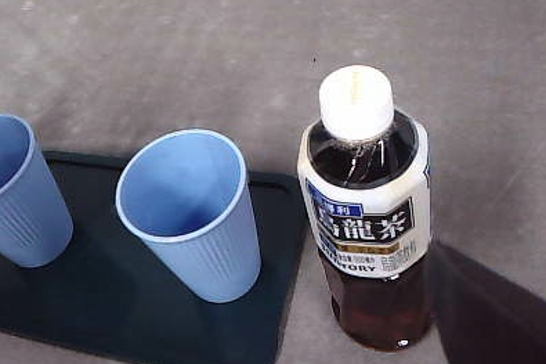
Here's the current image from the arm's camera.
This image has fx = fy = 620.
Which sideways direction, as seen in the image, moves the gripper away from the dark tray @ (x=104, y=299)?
right
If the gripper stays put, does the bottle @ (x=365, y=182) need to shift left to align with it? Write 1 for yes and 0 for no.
1
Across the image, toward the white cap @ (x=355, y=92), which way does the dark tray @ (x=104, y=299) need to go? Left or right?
right
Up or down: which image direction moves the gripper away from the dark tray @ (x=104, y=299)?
up
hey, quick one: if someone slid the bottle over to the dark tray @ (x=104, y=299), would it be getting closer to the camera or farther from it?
farther
